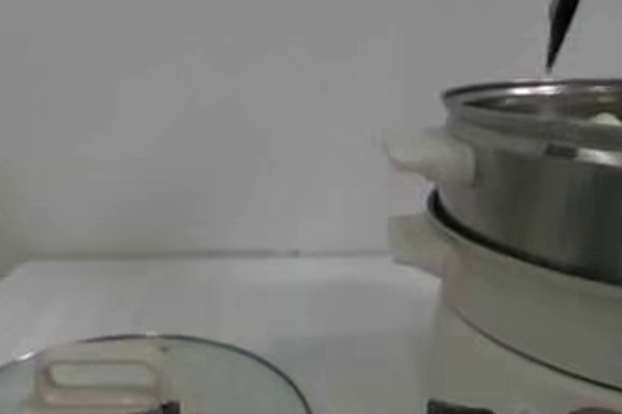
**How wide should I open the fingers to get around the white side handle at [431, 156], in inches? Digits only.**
2

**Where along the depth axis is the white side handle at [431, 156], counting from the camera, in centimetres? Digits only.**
35

